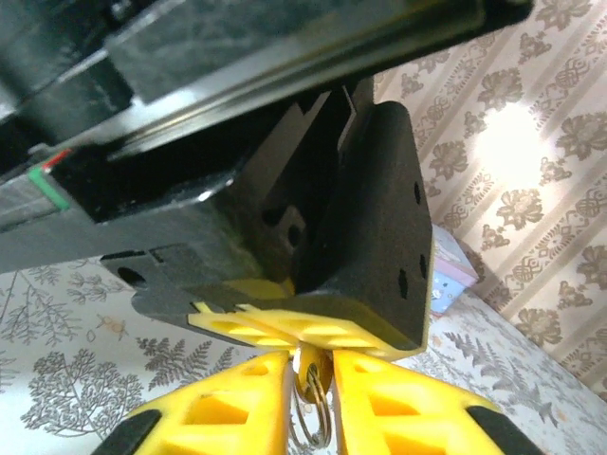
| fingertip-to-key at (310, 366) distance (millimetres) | 7 |
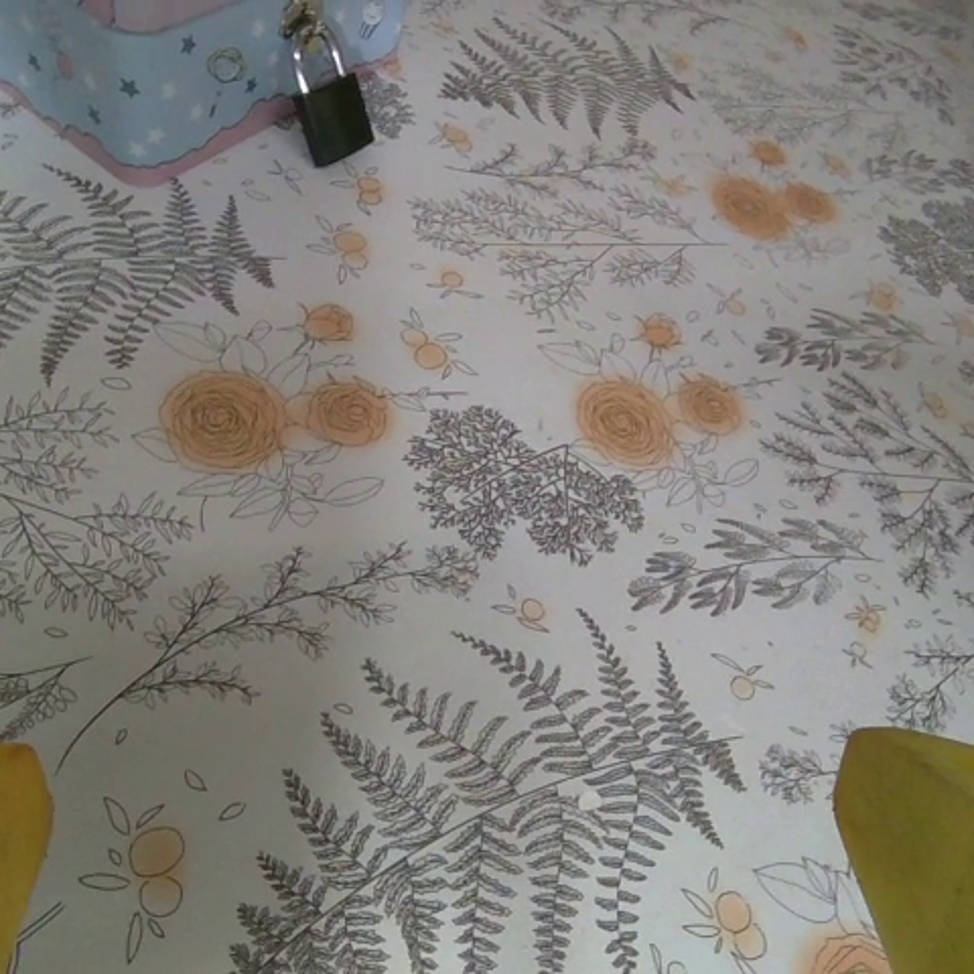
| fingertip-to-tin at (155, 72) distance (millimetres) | 261 |
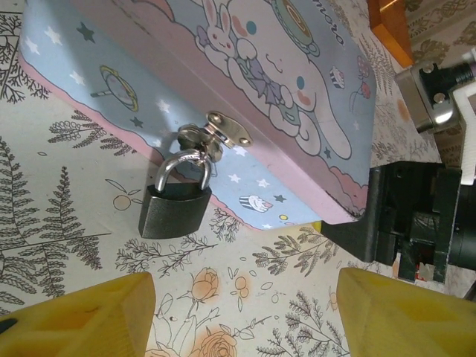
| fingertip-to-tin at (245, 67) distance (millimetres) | 83 |
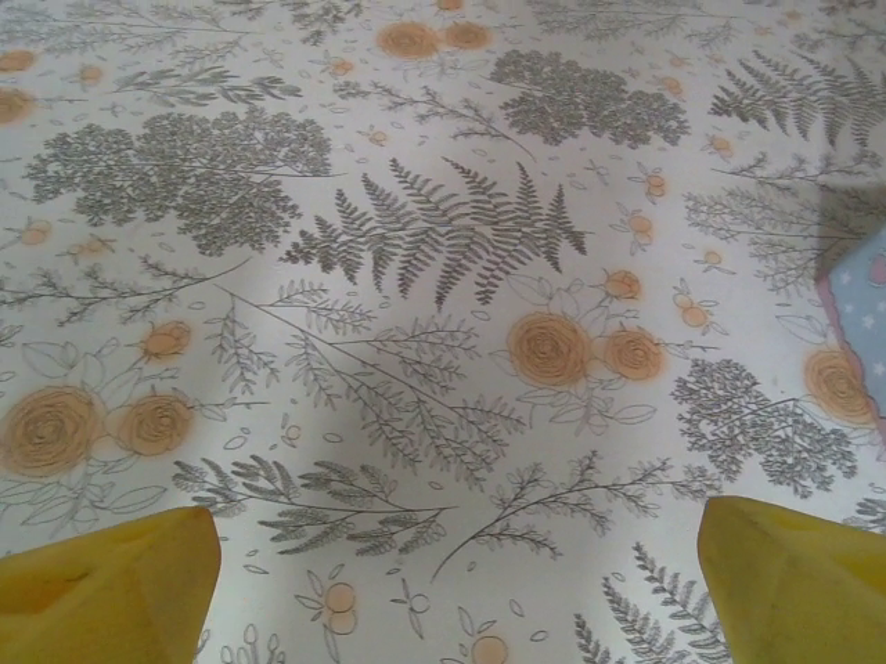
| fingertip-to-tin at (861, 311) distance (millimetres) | 273 |
